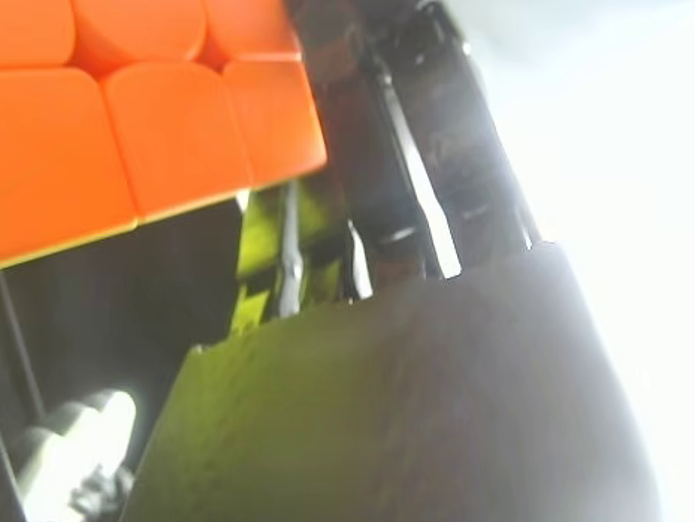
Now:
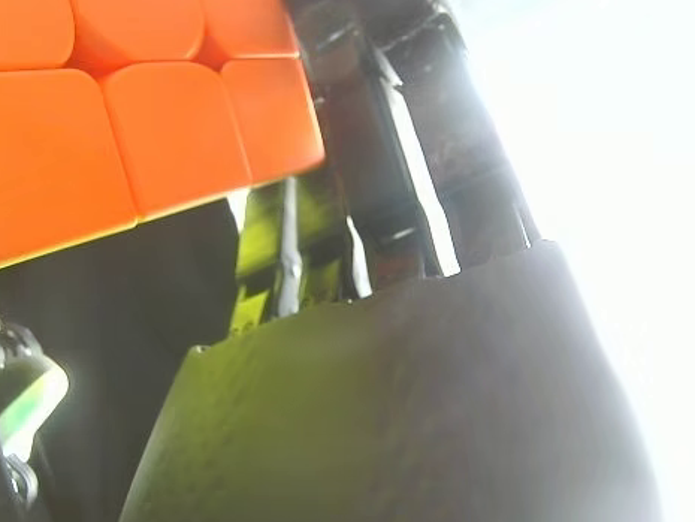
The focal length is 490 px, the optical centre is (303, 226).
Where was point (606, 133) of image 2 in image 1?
[644, 209]
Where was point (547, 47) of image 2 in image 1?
[584, 122]
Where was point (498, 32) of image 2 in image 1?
[535, 106]
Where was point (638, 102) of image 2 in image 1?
[676, 180]
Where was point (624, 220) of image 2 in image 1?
[662, 294]
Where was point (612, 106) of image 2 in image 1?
[649, 183]
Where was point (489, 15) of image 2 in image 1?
[526, 90]
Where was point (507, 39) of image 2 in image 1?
[544, 113]
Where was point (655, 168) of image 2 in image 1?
[693, 245]
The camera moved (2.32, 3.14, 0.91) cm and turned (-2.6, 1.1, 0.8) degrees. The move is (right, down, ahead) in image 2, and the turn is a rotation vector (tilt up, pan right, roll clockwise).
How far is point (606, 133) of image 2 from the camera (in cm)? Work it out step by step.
Match in image 1: (644, 209)
Lens distortion: small
Corrected for the turn = (644, 209) rotated by (2.6, -1.1, -0.8) degrees = (631, 182)
Shift in y = 182 - 133 = 49 px
Pixels from centre = 182 - 226 = -44 px
Depth = (focal length × move down - pixels from centre × move ahead) / shift = (490 × 3.14 - (-44) × 0.91) / 49 = (1538.6 - (-40.04)) / 49 = 1578.64 / 49 = 32.2 cm
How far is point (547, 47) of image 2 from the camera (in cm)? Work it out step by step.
Match in image 1: (584, 122)
Lens distortion: small
Corrected for the turn = (584, 122) rotated by (2.6, -1.1, -0.8) degrees = (573, 96)
Shift in y = 96 - 47 = 49 px
Pixels from centre = 96 - 226 = -130 px
Depth = (focal length × move down - pixels from centre × move ahead) / shift = (490 × 3.14 - (-130) × 0.91) / 49 = (1538.6 - (-118.3)) / 49 = 1656.9 / 49 = 33.8 cm
